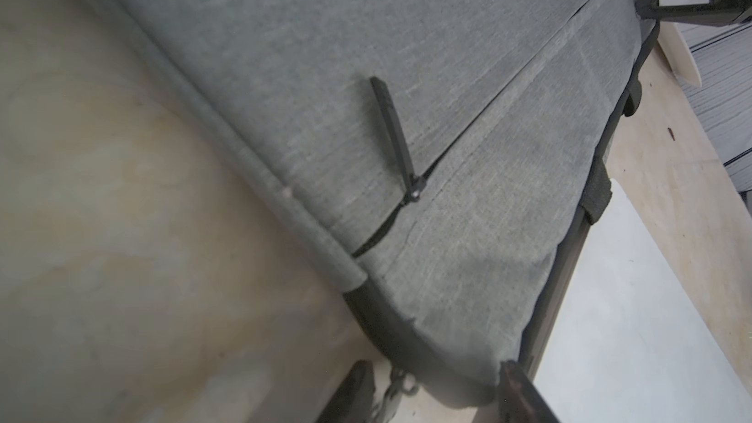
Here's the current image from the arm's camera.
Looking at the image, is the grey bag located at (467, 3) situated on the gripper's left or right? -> right
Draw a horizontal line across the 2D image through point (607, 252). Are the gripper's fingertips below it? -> yes
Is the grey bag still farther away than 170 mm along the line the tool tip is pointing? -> no
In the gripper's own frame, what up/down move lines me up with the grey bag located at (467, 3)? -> up 94 mm
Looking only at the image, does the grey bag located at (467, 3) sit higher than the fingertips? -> yes
